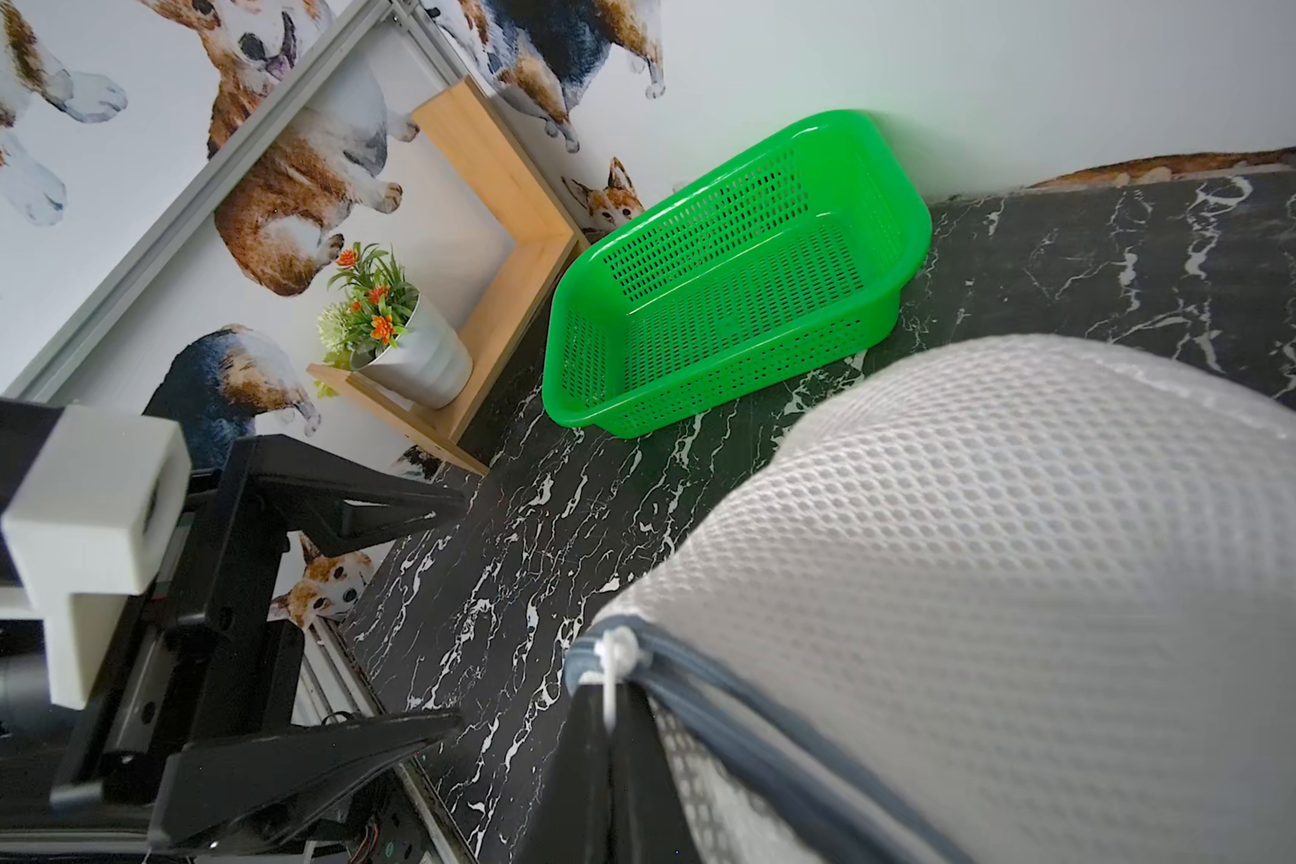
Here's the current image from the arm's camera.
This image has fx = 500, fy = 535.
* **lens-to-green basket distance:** 593 millimeters
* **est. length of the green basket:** 380 millimeters
